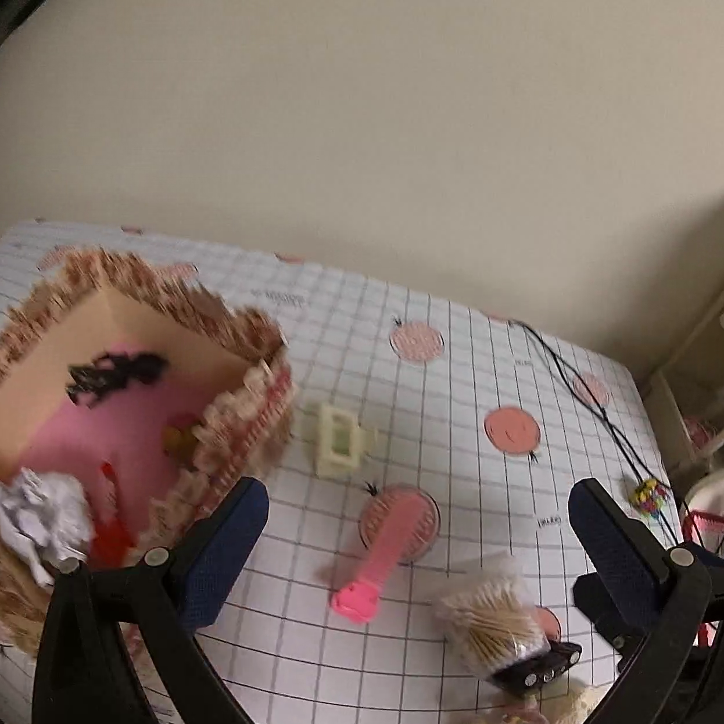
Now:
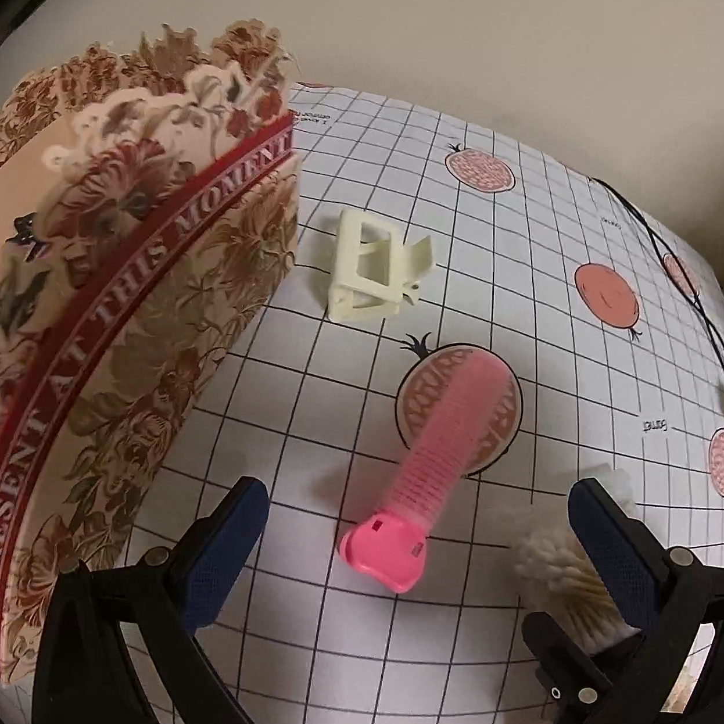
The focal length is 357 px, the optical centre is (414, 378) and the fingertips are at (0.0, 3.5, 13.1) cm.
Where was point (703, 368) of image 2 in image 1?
[605, 467]
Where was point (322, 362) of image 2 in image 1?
[314, 502]
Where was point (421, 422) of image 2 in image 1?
[374, 534]
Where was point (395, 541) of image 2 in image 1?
[362, 599]
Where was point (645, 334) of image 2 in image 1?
[544, 454]
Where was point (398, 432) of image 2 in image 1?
[361, 540]
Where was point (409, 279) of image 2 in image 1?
[364, 449]
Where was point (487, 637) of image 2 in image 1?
[425, 659]
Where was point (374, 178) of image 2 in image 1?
[338, 363]
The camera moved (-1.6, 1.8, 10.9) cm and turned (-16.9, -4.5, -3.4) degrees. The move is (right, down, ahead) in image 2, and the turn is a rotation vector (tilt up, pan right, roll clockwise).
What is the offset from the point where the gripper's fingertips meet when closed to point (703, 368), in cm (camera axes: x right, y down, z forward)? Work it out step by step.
In image 1: (605, 467)
Lens distortion: too large to triangulate
Estimated depth ~ 22.9 cm
Right of the camera ~ 24.6 cm
Down from the camera ~ -0.9 cm
Offset = (right, down, depth) - fingertips = (24.6, -0.9, 22.9) - (0.0, 3.5, 13.1) = (24.6, -4.4, 9.8) cm
If I closed now, would that point be between the fingertips? no
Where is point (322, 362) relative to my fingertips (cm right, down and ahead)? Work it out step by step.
In image 1: (314, 502)
Lens distortion: too large to triangulate
Estimated depth ~ 14.6 cm
Right of the camera = (x - centre x) * depth / focal length = (322 - 414) * 14.6 / 357 = -3.8 cm
Down from the camera = (y - centre y) * depth / focal length = (362 - 378) * 14.6 / 357 = -0.7 cm
Offset = (right, down, depth) - fingertips = (-3.8, -0.7, 14.6) - (0.0, 3.5, 13.1) = (-3.8, -4.2, 1.5) cm
If I closed now, would that point be between the fingertips? no
